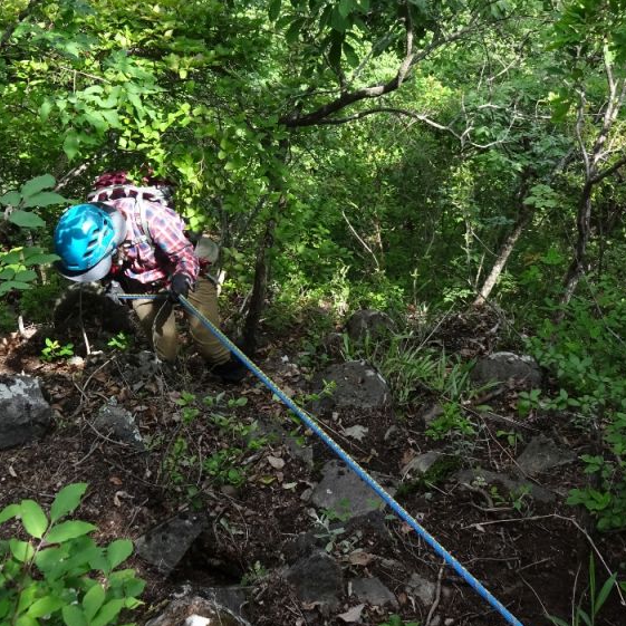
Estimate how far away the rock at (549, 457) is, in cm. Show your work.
Endpoints: (517, 470), (568, 448)
Physical span: about 32.5 cm
Apparent span = sqrt((568 - 517)^2 + (470 - 448)^2) = 56 px
Focal length: about 680 px
Distance from the camera = focal length * physical span / apparent span = 680 * 32.5 / 56 = 394.6 cm
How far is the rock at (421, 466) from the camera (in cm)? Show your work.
Endpoints: (401, 471), (447, 457)
Physical span: about 27.4 cm
Apparent span = sqrt((447 - 401)^2 + (471 - 457)^2) = 48 px
Distance from the camera = focal length * physical span / apparent span = 680 * 27.4 / 48 = 388.2 cm
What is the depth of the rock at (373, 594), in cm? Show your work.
Endpoints: (349, 583), (398, 604)
Physical span: about 23.9 cm
Apparent span = sqrt((398 - 349)^2 + (604 - 583)^2) = 53 px
Distance from the camera = focal length * physical span / apparent span = 680 * 23.9 / 53 = 306.6 cm
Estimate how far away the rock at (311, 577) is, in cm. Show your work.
Endpoints: (286, 581), (344, 581)
Physical span: about 26.3 cm
Apparent span = 344 - 286 = 58 px
Distance from the camera = focal length * physical span / apparent span = 680 * 26.3 / 58 = 308.3 cm
